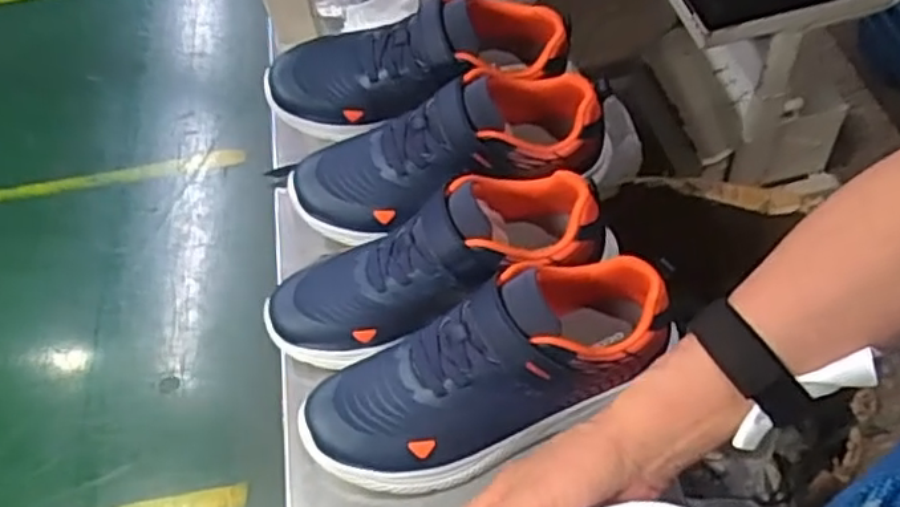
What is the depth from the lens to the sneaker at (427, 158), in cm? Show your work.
Edges: (290, 197), (602, 106)
Physical size across the line of sight ~ 26.5 cm
Size in pixels = sqrt((602 - 290)**2 + (197 - 106)**2) = 325 px
Focal length ~ 810 px
Distance from the camera = focal length * physical size / size in pixels = 810 * 26.5 / 325 = 66.0 cm
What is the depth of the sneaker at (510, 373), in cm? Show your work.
Edges: (326, 471), (656, 270)
Physical size across the line of sight ~ 26.3 cm
Size in pixels = sqrt((656 - 326)**2 + (471 - 270)**2) = 386 px
Distance from the camera = focal length * physical size / size in pixels = 810 * 26.3 / 386 = 55.2 cm
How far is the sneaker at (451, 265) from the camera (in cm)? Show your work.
Edges: (267, 329), (594, 193)
Physical size across the line of sight ~ 26.7 cm
Size in pixels = sqrt((594 - 267)**2 + (329 - 193)**2) = 354 px
Distance from the camera = focal length * physical size / size in pixels = 810 * 26.7 / 354 = 61.1 cm
